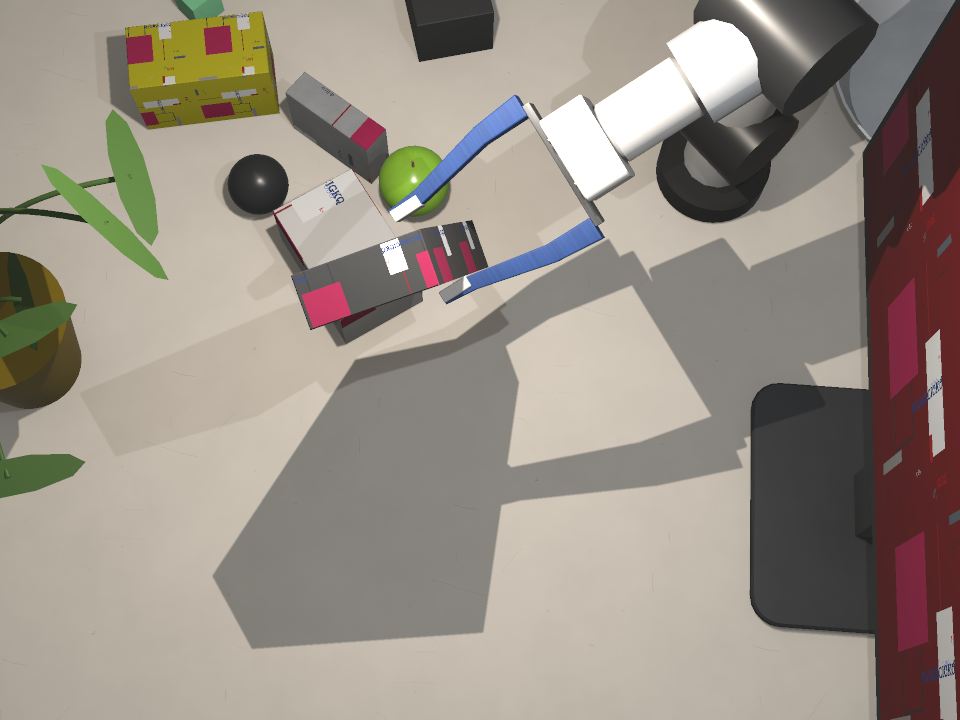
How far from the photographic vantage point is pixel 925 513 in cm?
93.9

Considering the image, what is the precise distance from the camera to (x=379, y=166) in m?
1.252

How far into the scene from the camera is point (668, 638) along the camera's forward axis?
1127mm

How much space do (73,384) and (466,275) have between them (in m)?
0.465

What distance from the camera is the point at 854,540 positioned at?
1147 mm

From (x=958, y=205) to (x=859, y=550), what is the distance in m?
0.357

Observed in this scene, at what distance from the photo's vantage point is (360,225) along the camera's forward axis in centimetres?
118.0

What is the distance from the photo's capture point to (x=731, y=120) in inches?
44.12

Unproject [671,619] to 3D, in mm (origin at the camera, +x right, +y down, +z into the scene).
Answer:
(166, 225, 1133)

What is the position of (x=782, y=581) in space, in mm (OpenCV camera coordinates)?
(262, 192, 1134)

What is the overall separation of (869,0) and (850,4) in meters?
0.519

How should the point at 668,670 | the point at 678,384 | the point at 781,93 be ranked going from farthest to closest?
the point at 678,384 → the point at 668,670 → the point at 781,93

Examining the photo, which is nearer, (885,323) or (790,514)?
(885,323)

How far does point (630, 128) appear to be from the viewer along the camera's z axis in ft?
2.815

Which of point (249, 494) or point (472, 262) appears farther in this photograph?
point (249, 494)

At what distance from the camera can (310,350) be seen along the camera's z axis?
1.208 m

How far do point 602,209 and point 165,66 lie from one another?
0.431m
